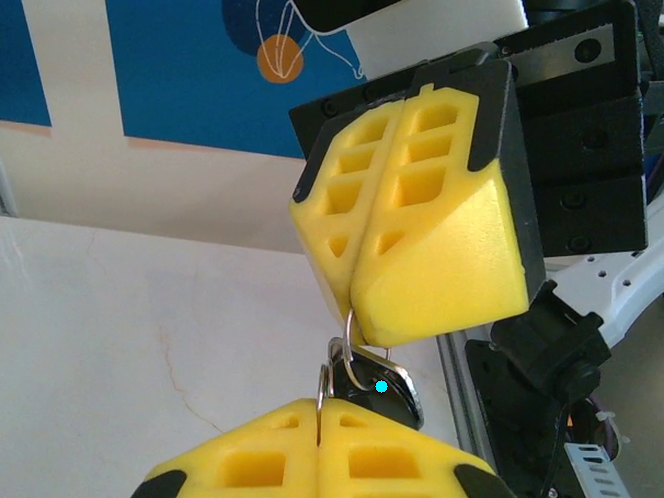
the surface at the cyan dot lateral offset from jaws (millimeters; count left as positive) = -13
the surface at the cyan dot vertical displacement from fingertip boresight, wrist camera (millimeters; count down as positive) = -9
